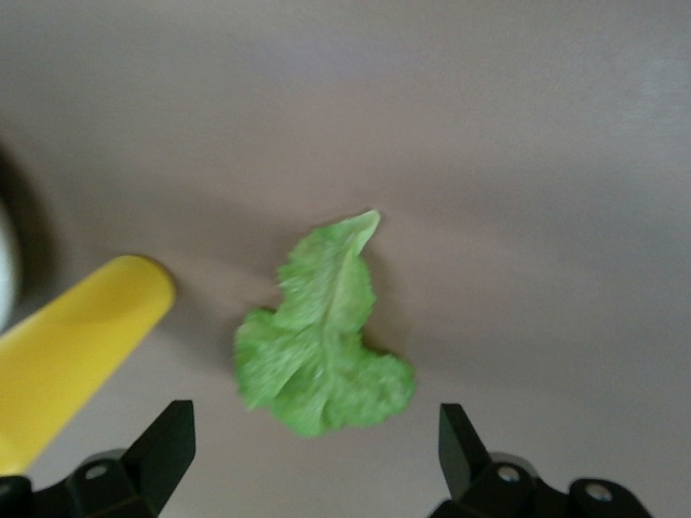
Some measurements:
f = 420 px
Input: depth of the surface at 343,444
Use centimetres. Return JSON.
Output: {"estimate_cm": 32.2}
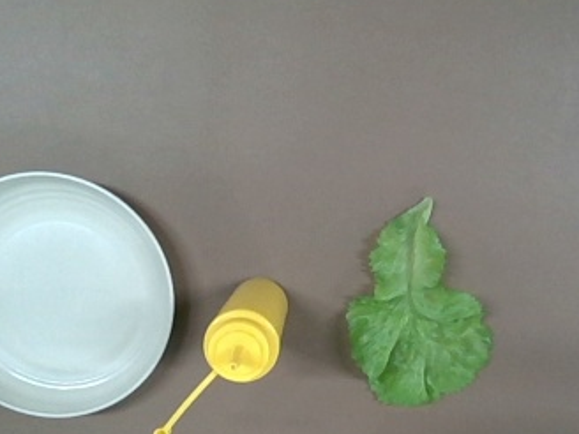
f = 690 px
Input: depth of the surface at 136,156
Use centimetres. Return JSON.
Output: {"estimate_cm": 56.6}
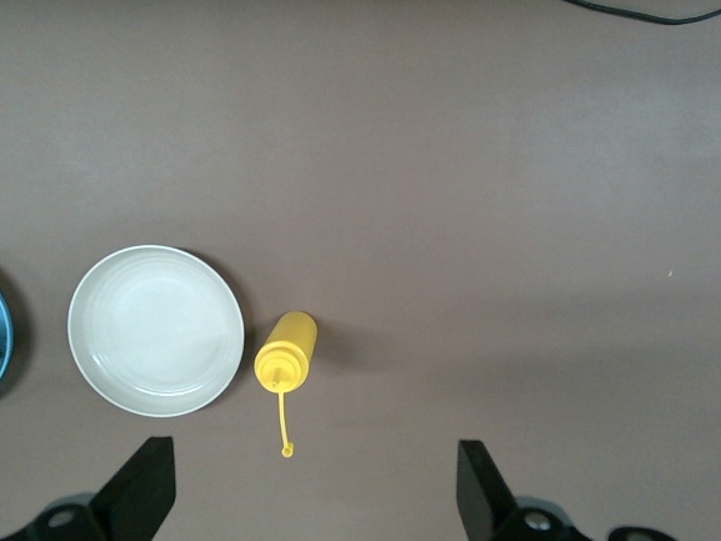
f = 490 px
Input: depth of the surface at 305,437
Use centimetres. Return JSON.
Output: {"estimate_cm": 58.0}
